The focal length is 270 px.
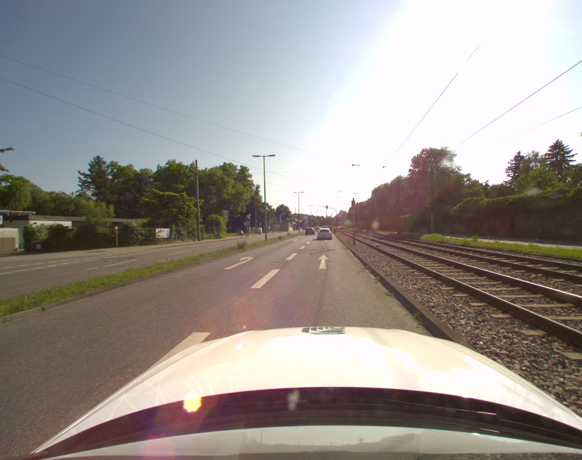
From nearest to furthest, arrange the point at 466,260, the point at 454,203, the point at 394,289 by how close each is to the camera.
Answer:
1. the point at 394,289
2. the point at 466,260
3. the point at 454,203

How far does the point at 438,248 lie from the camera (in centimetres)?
1393

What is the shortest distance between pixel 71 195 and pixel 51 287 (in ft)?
183

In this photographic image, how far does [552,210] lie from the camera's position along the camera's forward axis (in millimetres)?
15270

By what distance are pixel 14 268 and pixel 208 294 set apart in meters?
13.8

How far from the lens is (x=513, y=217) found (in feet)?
62.4

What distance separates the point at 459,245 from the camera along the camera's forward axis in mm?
16452

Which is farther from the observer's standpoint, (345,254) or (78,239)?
(78,239)

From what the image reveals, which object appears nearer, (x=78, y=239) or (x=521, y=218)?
(x=521, y=218)

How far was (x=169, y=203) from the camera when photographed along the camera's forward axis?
3339 centimetres

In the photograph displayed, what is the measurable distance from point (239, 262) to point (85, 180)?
6828 centimetres

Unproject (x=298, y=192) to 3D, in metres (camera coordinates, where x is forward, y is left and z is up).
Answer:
(54.99, -1.92, 7.69)

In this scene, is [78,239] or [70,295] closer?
[70,295]

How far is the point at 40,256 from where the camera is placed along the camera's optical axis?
2227cm

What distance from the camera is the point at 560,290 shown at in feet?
16.9

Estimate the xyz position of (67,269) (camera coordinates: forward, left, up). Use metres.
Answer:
(13.00, 9.77, -1.71)

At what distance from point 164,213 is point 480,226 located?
110 feet

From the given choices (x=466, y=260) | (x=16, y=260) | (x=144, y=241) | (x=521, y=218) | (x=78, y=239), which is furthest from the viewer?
(x=144, y=241)

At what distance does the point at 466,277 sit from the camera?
685 cm

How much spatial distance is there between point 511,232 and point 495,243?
311 inches

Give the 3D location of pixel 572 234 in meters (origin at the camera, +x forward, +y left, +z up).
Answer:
(14.27, -17.04, -0.24)

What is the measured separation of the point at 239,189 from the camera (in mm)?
77835

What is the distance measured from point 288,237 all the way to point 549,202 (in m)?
27.6
